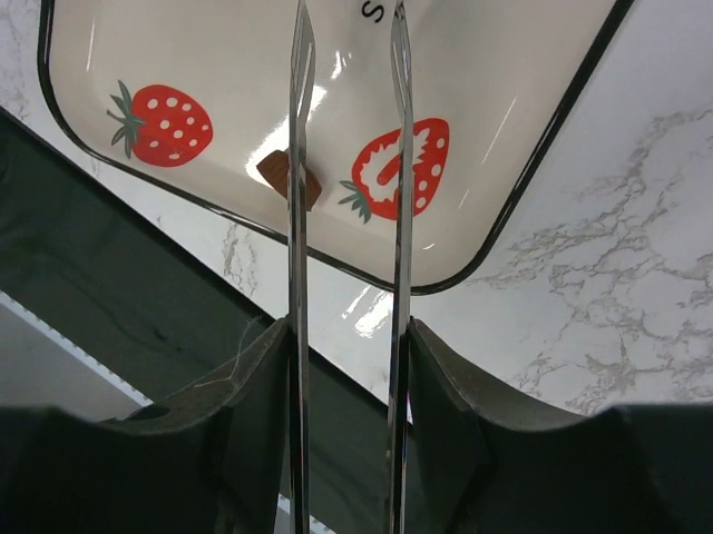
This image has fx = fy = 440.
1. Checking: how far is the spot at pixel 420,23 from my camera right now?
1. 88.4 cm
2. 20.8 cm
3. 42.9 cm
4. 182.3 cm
2
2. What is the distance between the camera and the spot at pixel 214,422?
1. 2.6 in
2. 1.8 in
1
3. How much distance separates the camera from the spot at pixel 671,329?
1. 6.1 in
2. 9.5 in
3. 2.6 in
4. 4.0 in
2
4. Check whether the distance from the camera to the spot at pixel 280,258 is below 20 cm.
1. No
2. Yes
1
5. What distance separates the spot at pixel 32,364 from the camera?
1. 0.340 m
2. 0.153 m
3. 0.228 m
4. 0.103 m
1
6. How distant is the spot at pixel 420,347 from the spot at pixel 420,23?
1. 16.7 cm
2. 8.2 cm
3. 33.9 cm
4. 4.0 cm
1
